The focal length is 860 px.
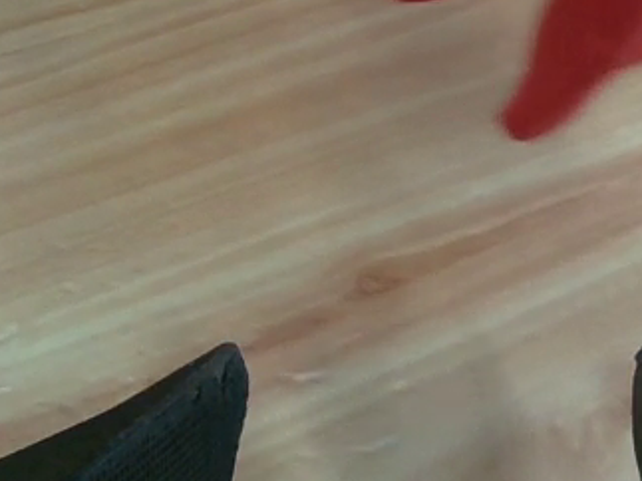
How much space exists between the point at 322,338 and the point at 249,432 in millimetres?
27

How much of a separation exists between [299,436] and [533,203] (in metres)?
0.085

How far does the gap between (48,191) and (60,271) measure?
20 mm

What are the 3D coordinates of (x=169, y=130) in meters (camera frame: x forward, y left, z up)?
(0.221, 0.036, 0.027)

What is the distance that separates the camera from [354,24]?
0.236 meters

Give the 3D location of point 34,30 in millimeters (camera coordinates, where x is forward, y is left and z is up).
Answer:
(229, 69, 52)

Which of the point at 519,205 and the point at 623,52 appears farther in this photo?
the point at 519,205

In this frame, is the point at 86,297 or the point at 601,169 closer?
the point at 86,297

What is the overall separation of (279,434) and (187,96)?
0.088 metres

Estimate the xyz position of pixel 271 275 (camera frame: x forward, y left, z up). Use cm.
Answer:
(20.8, 1.1, -0.8)

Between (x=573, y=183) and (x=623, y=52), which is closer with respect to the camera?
(x=623, y=52)

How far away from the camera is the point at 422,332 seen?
0.205 meters

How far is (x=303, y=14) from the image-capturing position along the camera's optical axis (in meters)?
0.236

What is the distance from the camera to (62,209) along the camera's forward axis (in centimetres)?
21.2

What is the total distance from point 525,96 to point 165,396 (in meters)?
0.064

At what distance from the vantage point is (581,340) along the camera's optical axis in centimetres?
20.6

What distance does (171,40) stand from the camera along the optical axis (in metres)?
0.230

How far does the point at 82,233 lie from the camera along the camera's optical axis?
0.210 m

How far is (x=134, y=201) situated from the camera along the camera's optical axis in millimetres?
213

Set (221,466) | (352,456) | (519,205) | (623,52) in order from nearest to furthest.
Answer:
(623,52)
(221,466)
(352,456)
(519,205)

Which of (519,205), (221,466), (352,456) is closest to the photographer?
(221,466)

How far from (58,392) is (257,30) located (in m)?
0.104

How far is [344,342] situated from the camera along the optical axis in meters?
0.203
